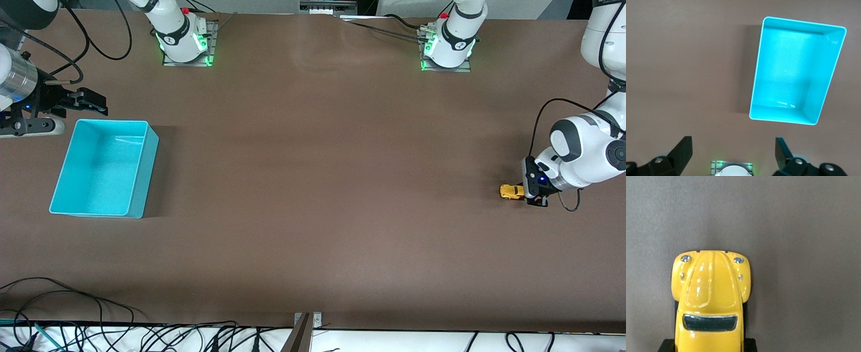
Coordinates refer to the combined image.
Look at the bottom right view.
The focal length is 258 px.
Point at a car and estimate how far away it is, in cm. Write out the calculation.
Location: (709, 322)
Opposite edges: (675, 330), (743, 330)
Size in the image = 743 − 675 = 68 px
Physical size ≈ 3.7 cm
Distance from the camera = focal length × physical size / size in the image = 258 × 3.7 / 68 = 14.0 cm
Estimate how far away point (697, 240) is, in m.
0.168
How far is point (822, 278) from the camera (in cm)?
17.1
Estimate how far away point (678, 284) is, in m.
0.148
